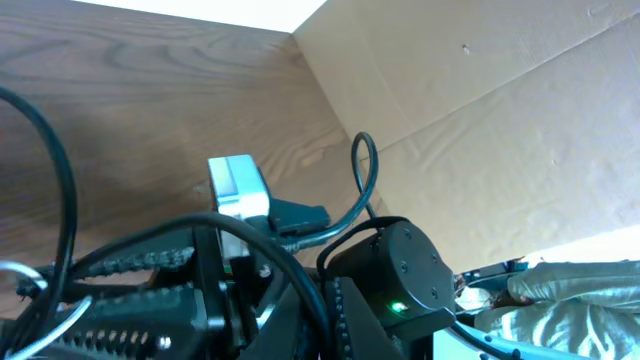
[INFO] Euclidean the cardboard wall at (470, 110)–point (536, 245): 36.3 centimeters
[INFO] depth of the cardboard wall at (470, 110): 75.9 centimeters
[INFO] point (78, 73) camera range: 40.6 centimeters
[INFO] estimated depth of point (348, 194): 79.7 centimeters
